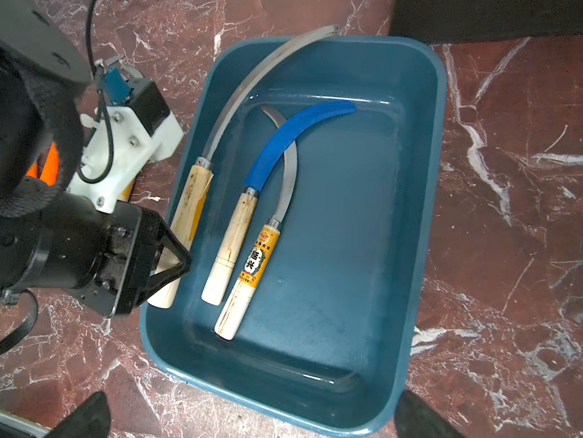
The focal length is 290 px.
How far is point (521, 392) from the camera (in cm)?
26.3
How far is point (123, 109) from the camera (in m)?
0.193
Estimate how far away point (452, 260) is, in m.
0.299
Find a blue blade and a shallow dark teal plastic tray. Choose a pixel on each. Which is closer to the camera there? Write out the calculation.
Blue blade: at (337, 107), depth ≈ 35.5 cm
Shallow dark teal plastic tray: at (312, 364), depth ≈ 30.7 cm
Comparison: 30.7 < 35.5
Closer to the camera: shallow dark teal plastic tray
